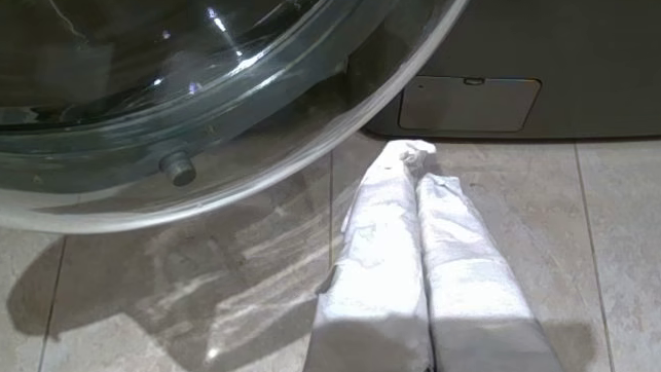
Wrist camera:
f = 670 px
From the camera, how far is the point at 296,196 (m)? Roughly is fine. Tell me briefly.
Estimated at 0.86 m.

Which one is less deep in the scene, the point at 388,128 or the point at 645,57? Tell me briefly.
Looks like the point at 645,57.

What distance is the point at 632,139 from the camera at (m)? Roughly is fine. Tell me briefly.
0.91 m, roughly.

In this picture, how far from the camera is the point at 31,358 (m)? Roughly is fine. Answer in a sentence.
It's 0.76 m away.

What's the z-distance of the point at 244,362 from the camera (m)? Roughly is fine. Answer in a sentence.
I'd estimate 0.76 m.

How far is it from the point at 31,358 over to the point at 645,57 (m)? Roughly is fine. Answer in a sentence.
The distance is about 0.78 m.

